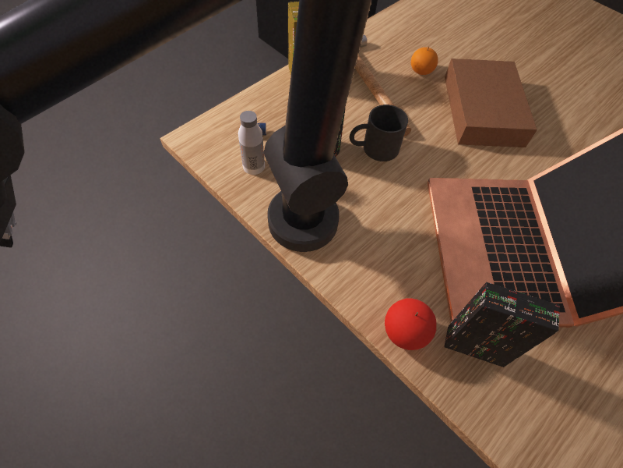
Say whether the mug at (378, 139) is located less than 150 centimetres from the camera that shot this.
yep

What's the camera's distance to point (455, 439)?
150.1 centimetres

Distance of point (251, 431) relative to the laptop at (538, 234)?
113.5 centimetres

depth check: the box at (501, 324) beyond the laptop at (538, 234)?
nope

Can you tell how far point (216, 30) is from the camera?
263.7 centimetres

